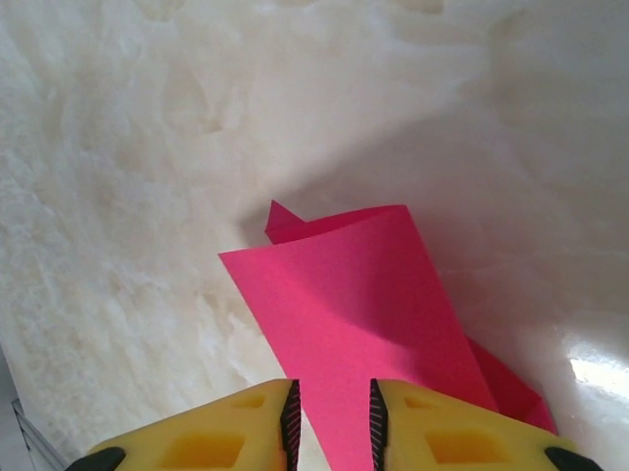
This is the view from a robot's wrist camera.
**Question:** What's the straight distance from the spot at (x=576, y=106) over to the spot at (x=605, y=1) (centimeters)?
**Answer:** 1.8 centimeters

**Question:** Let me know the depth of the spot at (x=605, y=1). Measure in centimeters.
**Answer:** 7.6 centimeters

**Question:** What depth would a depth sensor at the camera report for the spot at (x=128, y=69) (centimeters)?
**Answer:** 18.5 centimeters

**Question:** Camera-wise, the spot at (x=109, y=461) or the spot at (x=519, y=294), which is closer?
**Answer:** the spot at (x=109, y=461)

